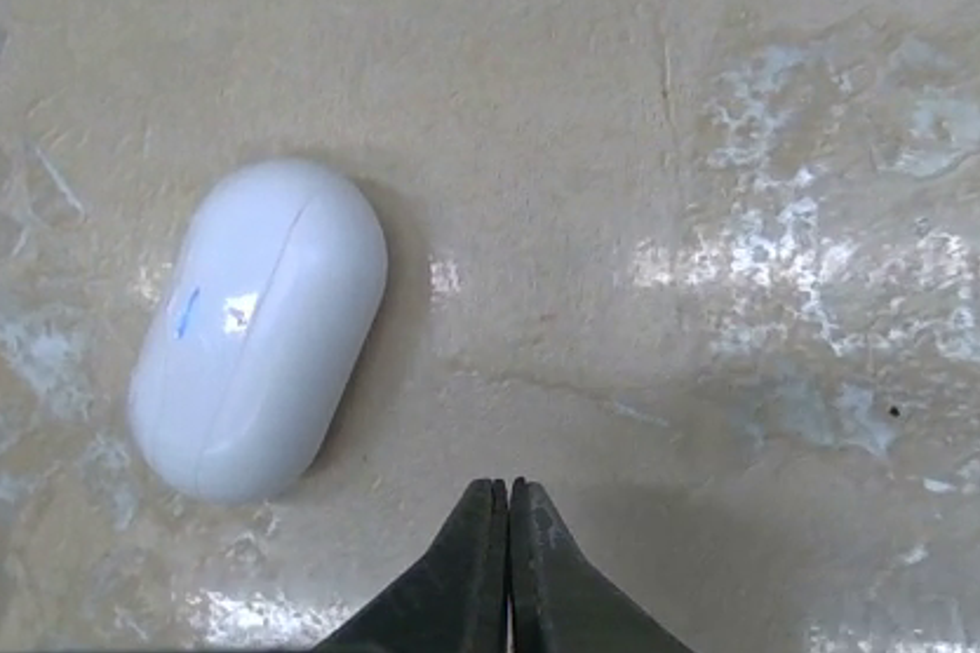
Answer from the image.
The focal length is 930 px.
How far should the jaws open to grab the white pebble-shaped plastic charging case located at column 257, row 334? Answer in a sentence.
The estimated width of the white pebble-shaped plastic charging case located at column 257, row 334 is 3.6cm.

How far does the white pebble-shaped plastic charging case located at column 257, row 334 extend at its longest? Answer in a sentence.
At full length, the white pebble-shaped plastic charging case located at column 257, row 334 measures close to 6.4cm.

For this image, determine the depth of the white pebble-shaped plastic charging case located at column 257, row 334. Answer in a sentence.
Along the camera's viewing axis, the white pebble-shaped plastic charging case located at column 257, row 334 is 16.2cm out.

